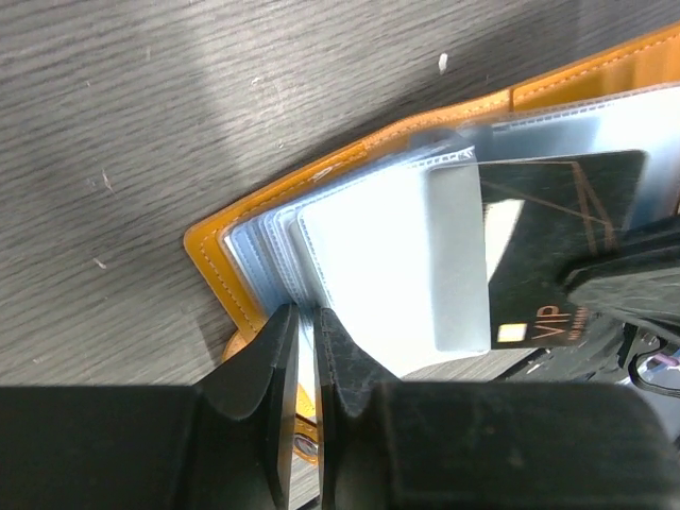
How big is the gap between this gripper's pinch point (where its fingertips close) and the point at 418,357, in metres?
0.053

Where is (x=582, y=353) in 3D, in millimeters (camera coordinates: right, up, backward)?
(165, -67, -322)

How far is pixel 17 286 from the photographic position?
0.106 meters

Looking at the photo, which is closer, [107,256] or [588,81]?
[107,256]

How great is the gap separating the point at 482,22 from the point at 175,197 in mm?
106

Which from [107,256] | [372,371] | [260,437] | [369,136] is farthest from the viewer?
[369,136]

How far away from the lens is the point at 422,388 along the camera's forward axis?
35mm

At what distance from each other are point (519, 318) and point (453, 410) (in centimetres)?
14.2

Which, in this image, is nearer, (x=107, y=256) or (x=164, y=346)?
(x=107, y=256)

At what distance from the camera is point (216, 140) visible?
11.6cm

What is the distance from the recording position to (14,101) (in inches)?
3.50

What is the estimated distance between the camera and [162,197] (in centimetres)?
11.5

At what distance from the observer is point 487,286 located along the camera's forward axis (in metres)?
0.155

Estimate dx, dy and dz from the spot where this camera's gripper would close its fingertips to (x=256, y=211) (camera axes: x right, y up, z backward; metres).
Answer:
(-0.011, 0.031, 0.021)

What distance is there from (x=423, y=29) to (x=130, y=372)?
0.437 ft

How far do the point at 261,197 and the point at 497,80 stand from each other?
0.297ft

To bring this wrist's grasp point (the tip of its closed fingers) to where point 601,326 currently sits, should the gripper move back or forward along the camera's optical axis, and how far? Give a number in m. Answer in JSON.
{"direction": "forward", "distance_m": 0.167}

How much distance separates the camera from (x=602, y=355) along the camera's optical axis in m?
0.340

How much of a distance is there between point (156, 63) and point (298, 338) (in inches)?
3.36

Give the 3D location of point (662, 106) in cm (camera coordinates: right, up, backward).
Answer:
(8.9, 4.1, -13.2)

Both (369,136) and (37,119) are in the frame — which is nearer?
(37,119)

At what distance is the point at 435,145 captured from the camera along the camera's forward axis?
0.445 feet

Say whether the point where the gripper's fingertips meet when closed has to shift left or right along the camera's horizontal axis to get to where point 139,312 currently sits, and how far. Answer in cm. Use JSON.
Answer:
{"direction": "left", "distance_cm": 4.5}

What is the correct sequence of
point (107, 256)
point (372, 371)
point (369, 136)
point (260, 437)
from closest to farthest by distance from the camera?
point (260, 437)
point (372, 371)
point (107, 256)
point (369, 136)

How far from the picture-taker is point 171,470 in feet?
0.108

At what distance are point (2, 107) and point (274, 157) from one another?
6.3 cm

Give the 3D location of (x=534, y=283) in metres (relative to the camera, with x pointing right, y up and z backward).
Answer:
(0.063, -0.009, -0.154)
